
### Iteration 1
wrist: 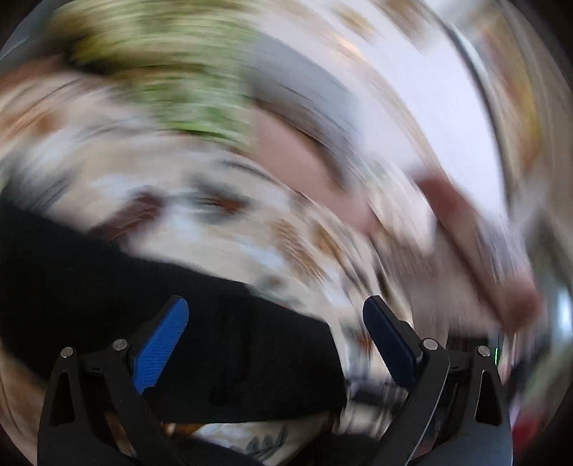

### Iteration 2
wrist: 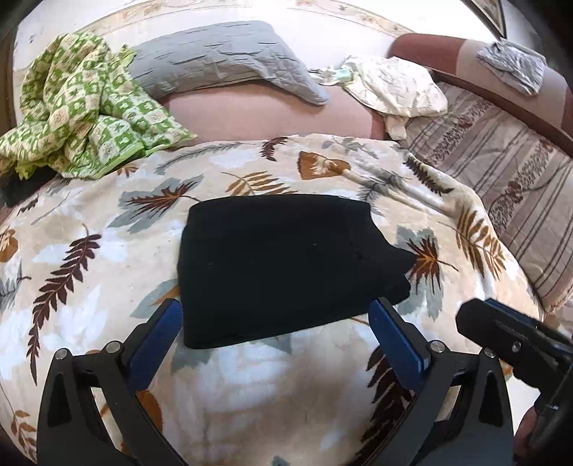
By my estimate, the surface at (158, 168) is 38.2cm from the camera.
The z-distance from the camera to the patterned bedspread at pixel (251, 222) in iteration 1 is 36.9cm.
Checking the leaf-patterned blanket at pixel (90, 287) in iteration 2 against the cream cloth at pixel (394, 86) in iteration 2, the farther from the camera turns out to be the cream cloth.
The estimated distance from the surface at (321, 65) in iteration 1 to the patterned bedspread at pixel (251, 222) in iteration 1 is 76.1cm.
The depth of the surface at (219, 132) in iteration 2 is 53.5cm.
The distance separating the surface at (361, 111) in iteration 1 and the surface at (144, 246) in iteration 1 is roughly 96.3cm.
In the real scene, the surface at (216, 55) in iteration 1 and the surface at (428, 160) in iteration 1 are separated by 114.7cm, point to point.
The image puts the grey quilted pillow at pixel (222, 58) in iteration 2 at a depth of 40.3cm.
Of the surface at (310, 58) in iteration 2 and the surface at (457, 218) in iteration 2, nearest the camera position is the surface at (457, 218) in iteration 2.
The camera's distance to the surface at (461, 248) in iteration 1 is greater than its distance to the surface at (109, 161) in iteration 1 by 46.7cm.
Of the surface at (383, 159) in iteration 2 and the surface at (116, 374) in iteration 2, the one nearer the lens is the surface at (116, 374) in iteration 2.
